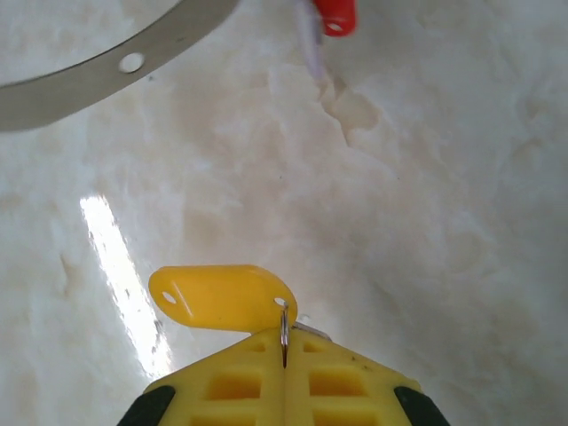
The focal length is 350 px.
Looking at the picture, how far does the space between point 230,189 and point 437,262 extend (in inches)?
4.95

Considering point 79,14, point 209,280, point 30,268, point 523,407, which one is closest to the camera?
point 209,280

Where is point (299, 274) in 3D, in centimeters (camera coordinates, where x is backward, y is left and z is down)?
(-19.7, -0.9, 3.3)

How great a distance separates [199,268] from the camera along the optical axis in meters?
0.096

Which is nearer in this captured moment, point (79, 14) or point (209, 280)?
point (209, 280)

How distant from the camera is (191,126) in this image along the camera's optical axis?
21.5 centimetres

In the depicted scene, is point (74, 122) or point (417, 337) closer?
point (417, 337)

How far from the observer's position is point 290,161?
0.685 ft

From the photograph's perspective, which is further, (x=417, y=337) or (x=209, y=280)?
(x=417, y=337)

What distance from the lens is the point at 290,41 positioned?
0.732ft

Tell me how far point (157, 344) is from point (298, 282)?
8.6 centimetres

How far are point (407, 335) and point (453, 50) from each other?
176mm

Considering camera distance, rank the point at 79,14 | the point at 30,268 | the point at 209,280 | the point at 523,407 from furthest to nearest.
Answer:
1. the point at 79,14
2. the point at 30,268
3. the point at 523,407
4. the point at 209,280

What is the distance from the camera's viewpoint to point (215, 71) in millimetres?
221

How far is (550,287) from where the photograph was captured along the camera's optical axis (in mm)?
190

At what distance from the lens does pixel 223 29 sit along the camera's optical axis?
0.227 meters

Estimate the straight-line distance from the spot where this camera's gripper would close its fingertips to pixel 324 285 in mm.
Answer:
104

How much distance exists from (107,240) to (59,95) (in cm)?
10.2

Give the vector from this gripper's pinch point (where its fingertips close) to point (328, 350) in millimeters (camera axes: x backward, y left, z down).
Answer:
(16, -9, -6)

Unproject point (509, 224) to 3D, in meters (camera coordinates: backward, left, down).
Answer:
(-0.197, -0.128, 0.005)

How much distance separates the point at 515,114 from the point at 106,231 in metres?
0.254

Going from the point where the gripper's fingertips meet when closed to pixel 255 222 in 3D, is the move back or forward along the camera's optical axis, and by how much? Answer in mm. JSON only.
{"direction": "forward", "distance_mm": 110}

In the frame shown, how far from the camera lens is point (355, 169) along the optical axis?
8.12 inches

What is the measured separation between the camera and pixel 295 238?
20.0 centimetres

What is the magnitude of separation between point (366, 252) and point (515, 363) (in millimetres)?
97

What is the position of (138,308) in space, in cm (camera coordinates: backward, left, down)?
(-19.7, 8.3, 5.2)

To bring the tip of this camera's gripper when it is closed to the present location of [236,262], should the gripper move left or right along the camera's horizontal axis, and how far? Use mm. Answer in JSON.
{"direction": "left", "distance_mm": 28}
